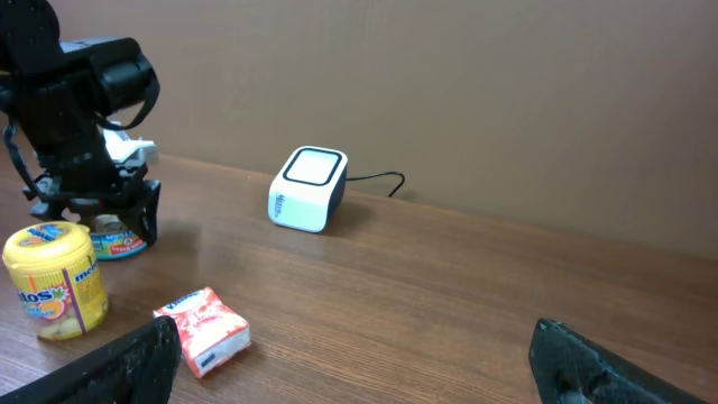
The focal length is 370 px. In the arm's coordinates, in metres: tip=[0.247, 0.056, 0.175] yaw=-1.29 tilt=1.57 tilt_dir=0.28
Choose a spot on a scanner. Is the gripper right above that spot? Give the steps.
Scanner: at (307, 187)
Spot straight below the gripper: below the image
Error right in the image ~ -0.058 m
Error up in the image ~ 0.393 m
Image right, in the arm's axes = (cos(yaw), sin(yaw)) = (cos(-1.29), sin(-1.29)) = (0.277, -0.961)
Image up, in the arm's axes = (-sin(yaw), cos(yaw)) = (0.961, 0.277)
Move = error right * image right + error up * image up = -0.058 * (0.277, -0.961) + 0.393 * (0.961, 0.277) = (0.362, 0.165) m
New position = tip + move = (0.247, 0.056) + (0.362, 0.165) = (0.609, 0.221) m
Length of the move = sqrt(0.362**2 + 0.165**2) = 0.398 m
Lined up (within 0.02 m)? 0.398 >= 0.02, so no
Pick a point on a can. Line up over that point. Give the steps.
Can: at (112, 241)
Spot straight below the gripper: below the image
Error right in the image ~ -0.265 m
Error up in the image ~ 0.278 m
Image right, in the arm's axes = (cos(yaw), sin(yaw)) = (cos(-1.29), sin(-1.29)) = (0.277, -0.961)
Image up, in the arm's axes = (-sin(yaw), cos(yaw)) = (0.961, 0.277)
Move = error right * image right + error up * image up = -0.265 * (0.277, -0.961) + 0.278 * (0.961, 0.277) = (0.194, 0.332) m
New position = tip + move = (0.247, 0.056) + (0.194, 0.332) = (0.441, 0.388) m
Length of the move = sqrt(0.194**2 + 0.332**2) = 0.385 m
Lined up already (within 0.02 m)? 0.385 >= 0.02, so no
